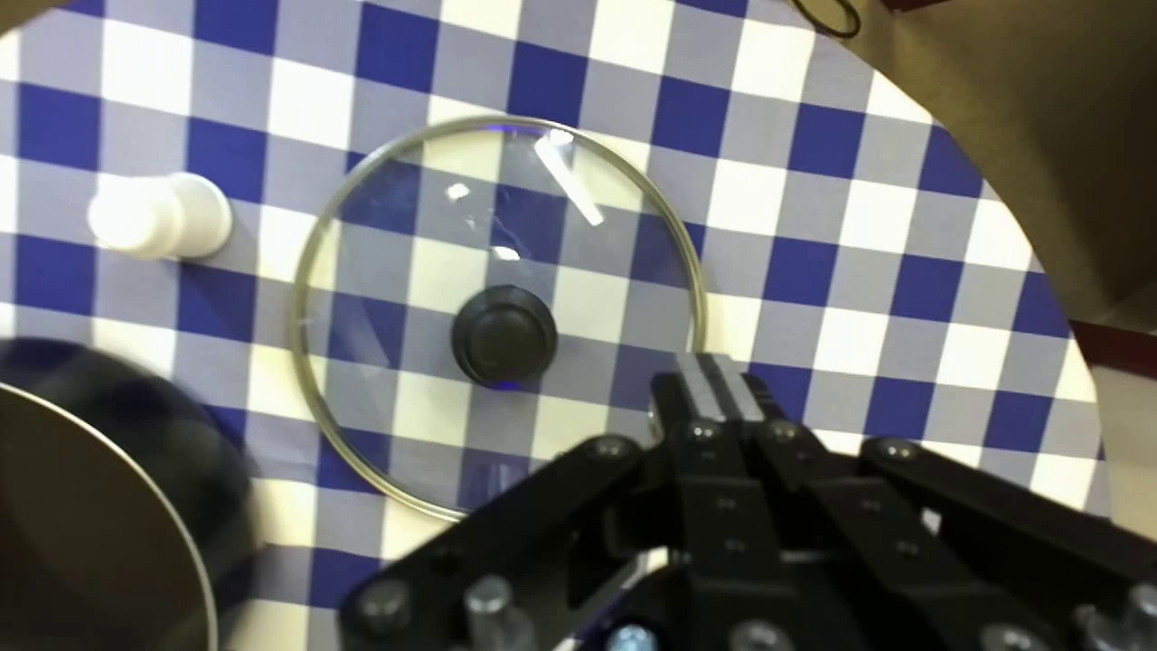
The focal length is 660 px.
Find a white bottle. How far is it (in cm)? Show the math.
Pixel: (172, 215)
Endpoints: (87, 219), (232, 214)
Size in the image = √((232 - 87)² + (219 - 214)²) = 145 px
Physical size ≈ 7.4 cm
Depth = focal length × physical size / size in the image = 660 × 7.4 / 145 = 33.7 cm
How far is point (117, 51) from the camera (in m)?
0.365
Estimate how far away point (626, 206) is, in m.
0.399
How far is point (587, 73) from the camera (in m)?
0.386
